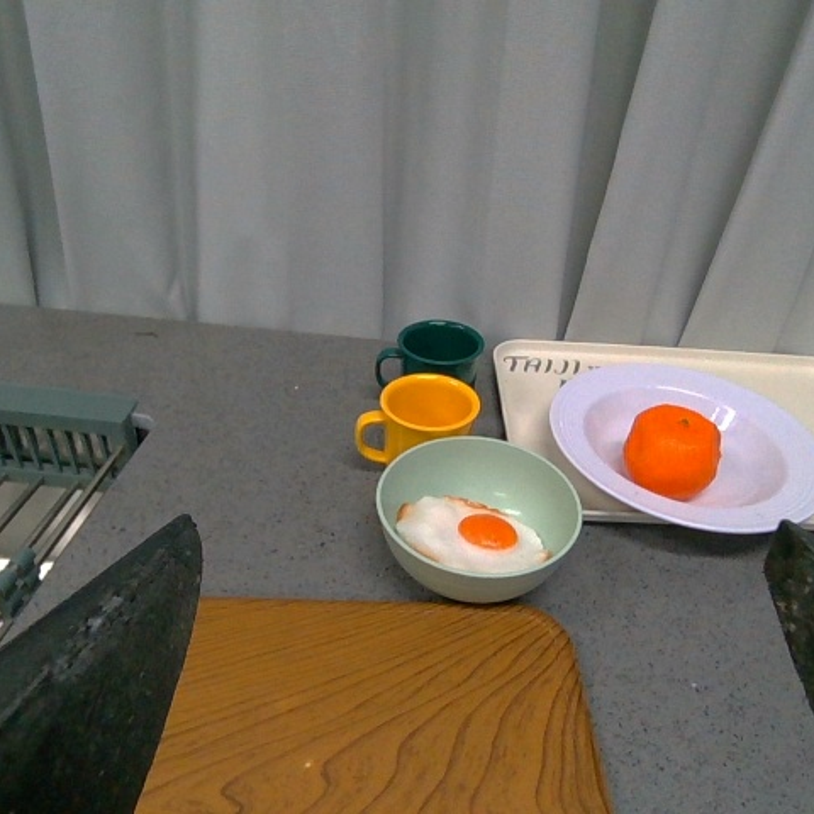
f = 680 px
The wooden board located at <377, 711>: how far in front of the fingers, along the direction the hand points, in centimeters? 15.5 cm
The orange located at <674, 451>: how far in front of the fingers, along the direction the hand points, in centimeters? 34.7 cm
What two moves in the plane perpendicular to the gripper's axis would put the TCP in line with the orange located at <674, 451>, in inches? 7.2 in to the right; 8.2 in down
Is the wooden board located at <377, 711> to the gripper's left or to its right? left
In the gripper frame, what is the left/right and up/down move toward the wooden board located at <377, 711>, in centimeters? 3.1 cm to the left; 25.0 cm down
